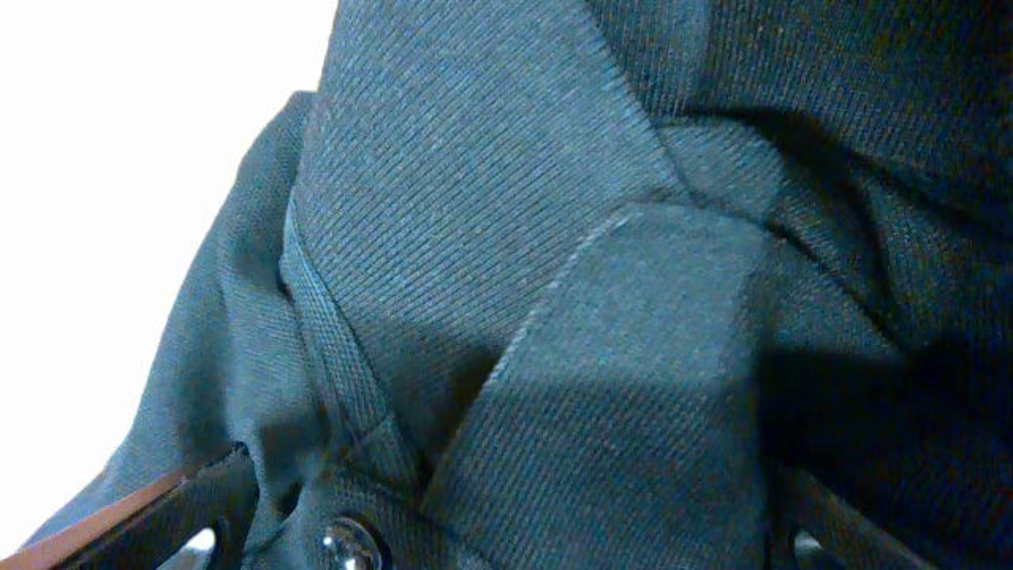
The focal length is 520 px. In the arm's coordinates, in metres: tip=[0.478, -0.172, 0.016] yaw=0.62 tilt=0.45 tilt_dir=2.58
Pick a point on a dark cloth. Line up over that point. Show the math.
Dark cloth: at (603, 266)
Where the gripper would land: (502, 467)
Error right in the picture ≈ 0.017 m
Error up in the picture ≈ 0.038 m
Picture right, in the arm's axes = (cos(yaw), sin(yaw)) = (cos(0.62), sin(0.62)) = (0.814, 0.581)
Picture up, in the arm's axes = (-sin(yaw), cos(yaw)) = (-0.581, 0.814)
Move = error right · picture right + error up · picture up = 0.017 · (0.814, 0.581) + 0.038 · (-0.581, 0.814) = (-0.008, 0.041) m
Goal = tip + move = (0.478, -0.172) + (-0.008, 0.041) = (0.470, -0.131) m
Length of the move = √((-0.008)² + 0.041²) = 0.042 m
Lined up to begin with (within 0.02 m)? 0.042 ≥ 0.02, so no
